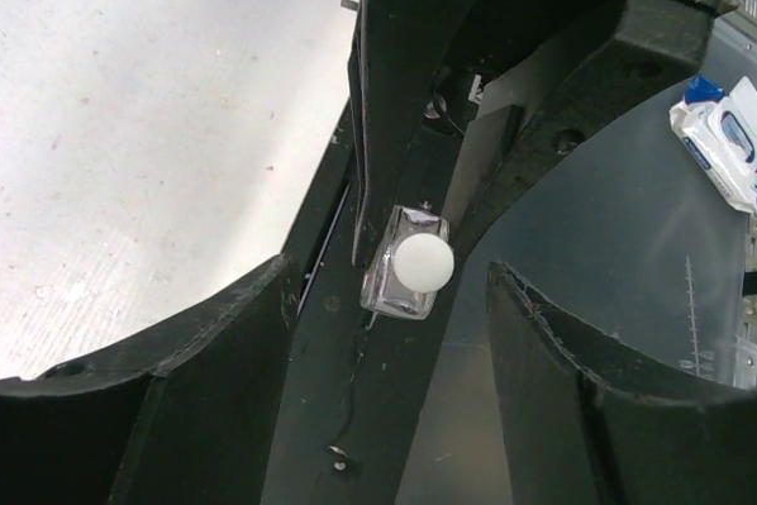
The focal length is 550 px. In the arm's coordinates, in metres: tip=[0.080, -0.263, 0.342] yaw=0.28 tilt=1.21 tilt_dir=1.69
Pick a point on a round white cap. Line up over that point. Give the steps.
Round white cap: pixel (424, 263)
Spot straight below the gripper: (389, 270)
Error right in the picture ≈ 0.004 m
Error up in the picture ≈ 0.000 m
Picture right, in the arm's axes = (cos(yaw), sin(yaw)) = (cos(0.28), sin(0.28)) = (0.961, 0.276)
Picture up, in the arm's axes = (-sin(yaw), cos(yaw)) = (-0.276, 0.961)
Move = error right · picture right + error up · picture up = 0.004 · (0.961, 0.276) + 0.000 · (-0.276, 0.961) = (0.004, 0.001) m
Target = tip + move = (0.080, -0.263) + (0.004, 0.001) = (0.084, -0.262) m
Distance to move = √(0.004² + 0.001²) = 0.004 m
Lined up before the move (within 0.02 m)? 0.004 < 0.02, so yes
